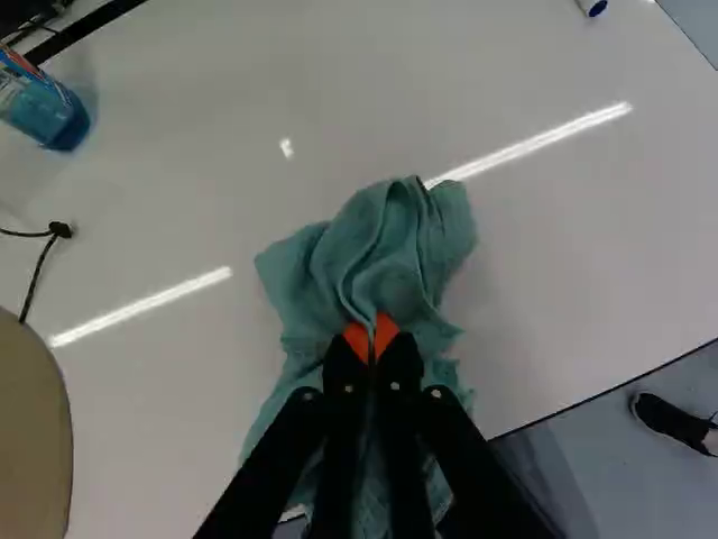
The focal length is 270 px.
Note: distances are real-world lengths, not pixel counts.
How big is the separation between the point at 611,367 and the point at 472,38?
12.51 inches

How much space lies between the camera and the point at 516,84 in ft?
0.802

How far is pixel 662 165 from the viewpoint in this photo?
21.7 cm

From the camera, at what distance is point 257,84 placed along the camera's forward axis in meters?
0.278

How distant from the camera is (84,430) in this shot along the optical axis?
0.232m

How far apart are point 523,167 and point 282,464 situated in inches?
10.54

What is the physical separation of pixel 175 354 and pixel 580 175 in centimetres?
38.1

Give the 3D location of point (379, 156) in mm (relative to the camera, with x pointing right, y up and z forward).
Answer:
(10, 113, 247)

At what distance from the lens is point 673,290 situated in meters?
0.200

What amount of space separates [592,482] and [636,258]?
1052 mm

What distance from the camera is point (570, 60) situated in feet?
0.796

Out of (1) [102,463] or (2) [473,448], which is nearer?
(2) [473,448]

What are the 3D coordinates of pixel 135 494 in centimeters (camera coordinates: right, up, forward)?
(-19.5, -18.0, 21.7)

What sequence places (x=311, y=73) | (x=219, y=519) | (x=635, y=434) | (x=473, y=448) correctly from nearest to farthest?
1. (x=219, y=519)
2. (x=473, y=448)
3. (x=311, y=73)
4. (x=635, y=434)

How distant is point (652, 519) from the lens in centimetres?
79.9

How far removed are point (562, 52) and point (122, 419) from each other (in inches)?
20.50

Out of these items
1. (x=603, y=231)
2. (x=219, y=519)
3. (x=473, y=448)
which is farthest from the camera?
(x=603, y=231)

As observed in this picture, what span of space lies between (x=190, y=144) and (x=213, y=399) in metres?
0.250

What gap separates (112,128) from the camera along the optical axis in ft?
0.951

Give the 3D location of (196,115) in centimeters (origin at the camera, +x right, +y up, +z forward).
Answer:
(-18.1, 17.3, 28.0)

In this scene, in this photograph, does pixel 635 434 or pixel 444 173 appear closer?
pixel 444 173

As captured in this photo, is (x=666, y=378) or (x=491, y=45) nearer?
(x=491, y=45)

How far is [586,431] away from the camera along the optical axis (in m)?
0.863
